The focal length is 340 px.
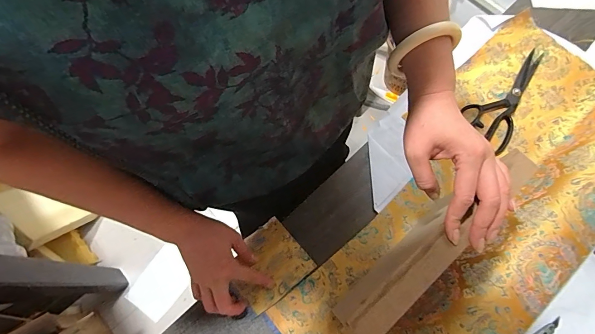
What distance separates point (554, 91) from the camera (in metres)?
0.601

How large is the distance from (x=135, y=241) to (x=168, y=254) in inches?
5.35

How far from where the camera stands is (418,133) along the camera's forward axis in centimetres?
32.7

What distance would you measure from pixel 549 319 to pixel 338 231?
0.340 meters

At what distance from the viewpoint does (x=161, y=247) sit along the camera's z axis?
128.0 cm

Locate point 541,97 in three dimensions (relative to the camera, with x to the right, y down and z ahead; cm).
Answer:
(45.3, -13.0, 60.1)

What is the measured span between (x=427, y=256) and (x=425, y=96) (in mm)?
158

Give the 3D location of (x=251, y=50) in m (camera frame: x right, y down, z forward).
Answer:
(-0.026, -0.066, 0.193)

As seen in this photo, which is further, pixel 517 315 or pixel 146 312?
pixel 146 312

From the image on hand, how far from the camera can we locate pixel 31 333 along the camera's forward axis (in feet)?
2.916

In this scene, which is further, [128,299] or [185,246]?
[128,299]

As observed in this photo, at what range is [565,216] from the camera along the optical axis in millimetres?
455

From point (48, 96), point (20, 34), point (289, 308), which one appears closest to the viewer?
point (20, 34)

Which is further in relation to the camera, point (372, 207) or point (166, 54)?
point (372, 207)

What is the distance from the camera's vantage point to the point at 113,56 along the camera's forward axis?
0.534ft

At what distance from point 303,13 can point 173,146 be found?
13.2cm

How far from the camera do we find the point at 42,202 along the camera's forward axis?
3.874ft

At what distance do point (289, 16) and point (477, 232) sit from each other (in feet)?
0.855

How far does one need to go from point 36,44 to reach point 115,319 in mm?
1310

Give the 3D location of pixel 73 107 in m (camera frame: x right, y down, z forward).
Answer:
(-0.110, -0.029, 0.173)

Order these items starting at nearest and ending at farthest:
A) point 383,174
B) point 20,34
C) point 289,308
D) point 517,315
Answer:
point 20,34 → point 517,315 → point 289,308 → point 383,174

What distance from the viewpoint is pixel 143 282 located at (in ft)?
4.047

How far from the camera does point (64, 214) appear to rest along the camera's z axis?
3.944ft
